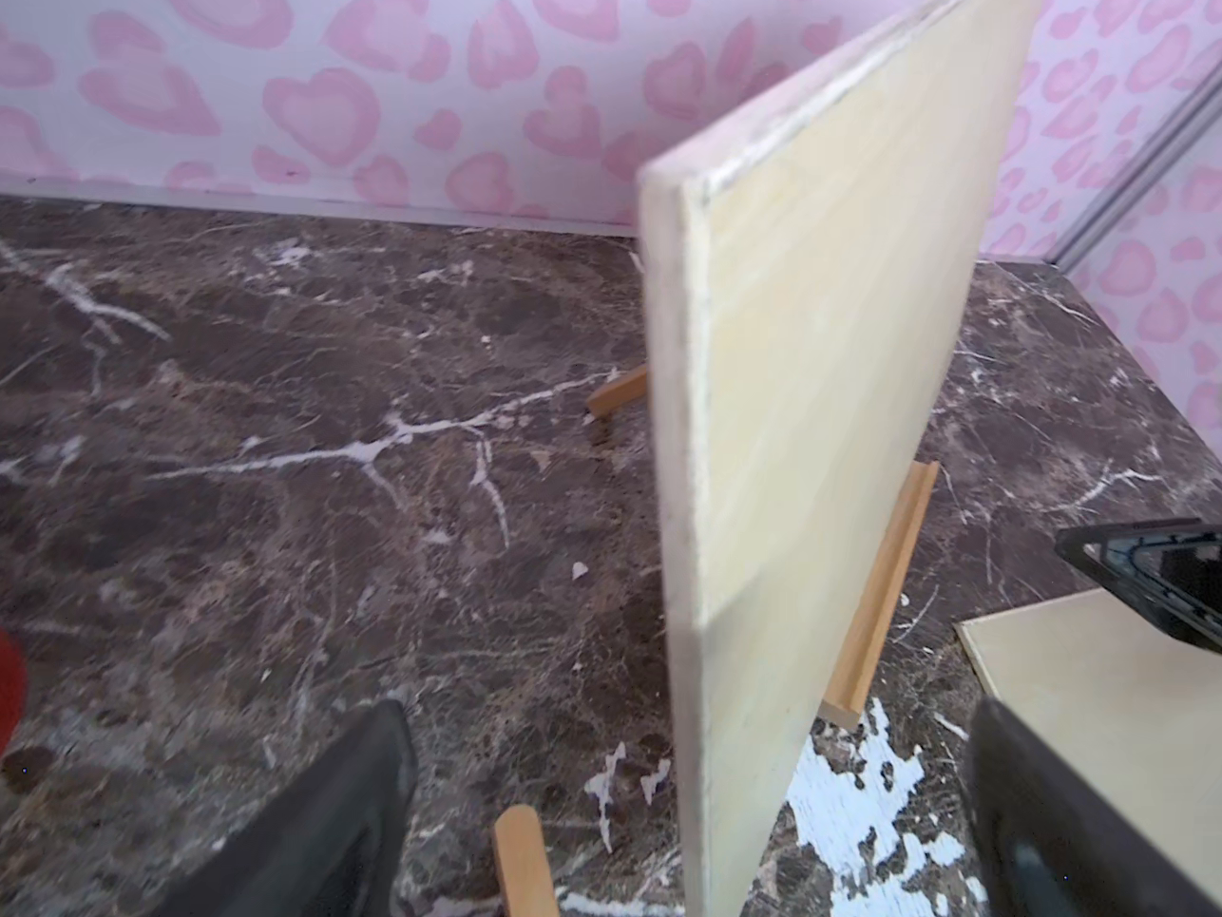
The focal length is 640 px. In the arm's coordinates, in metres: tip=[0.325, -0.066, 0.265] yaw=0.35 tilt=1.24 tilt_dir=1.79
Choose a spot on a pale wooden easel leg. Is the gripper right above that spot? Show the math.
Pale wooden easel leg: at (526, 880)
Spot straight below the gripper: (480, 912)
Offset right in the picture: about 0.012 m
Offset up in the picture: about 0.007 m
Picture right, in the arm's axes = (cos(yaw), sin(yaw)) = (cos(0.35), sin(0.35)) = (0.939, 0.343)
Picture up, in the arm's axes = (-sin(yaw), cos(yaw)) = (-0.343, 0.939)
Move = offset right * picture right + offset up * picture up = 0.012 * (0.939, 0.343) + 0.007 * (-0.343, 0.939) = (0.009, 0.011) m
Goal = tip + move = (0.325, -0.066) + (0.009, 0.011) = (0.334, -0.055) m
Length of the move = sqrt(0.009^2 + 0.011^2) = 0.014 m
Lined up (within 0.02 m)? 0.014 < 0.02, so yes
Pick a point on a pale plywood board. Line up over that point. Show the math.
Pale plywood board: at (811, 215)
Spot straight below the gripper: (480, 912)
Offset right in the picture: about 0.003 m
Offset up in the picture: about 0.058 m
Picture right, in the arm's axes = (cos(yaw), sin(yaw)) = (cos(0.35), sin(0.35)) = (0.939, 0.343)
Picture up, in the arm's axes = (-sin(yaw), cos(yaw)) = (-0.343, 0.939)
Move = offset right * picture right + offset up * picture up = 0.003 * (0.939, 0.343) + 0.058 * (-0.343, 0.939) = (-0.017, 0.055) m
Goal = tip + move = (0.325, -0.066) + (-0.017, 0.055) = (0.308, -0.011) m
Length of the move = sqrt((-0.017)^2 + 0.055^2) = 0.058 m
Lined up before moving (within 0.02 m)? 0.058 >= 0.02, so no
